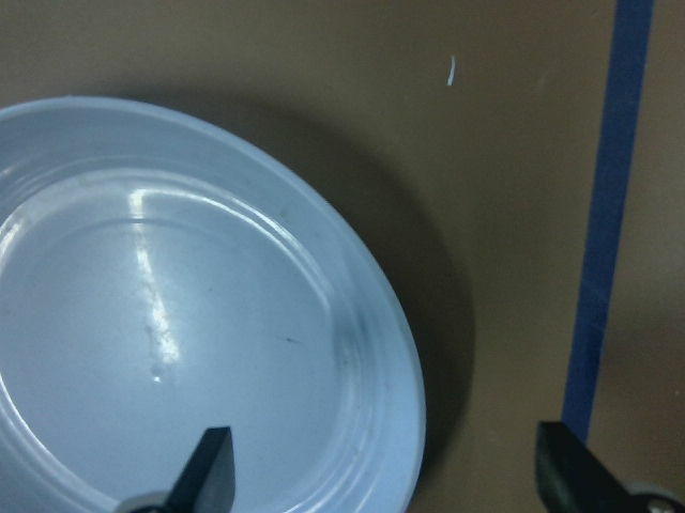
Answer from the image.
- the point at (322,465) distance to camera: 189 mm.
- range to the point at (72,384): 195 mm.
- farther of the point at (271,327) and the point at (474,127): The point at (271,327).
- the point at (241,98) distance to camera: 158 mm.
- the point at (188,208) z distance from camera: 166 mm.
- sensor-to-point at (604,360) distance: 167 mm.
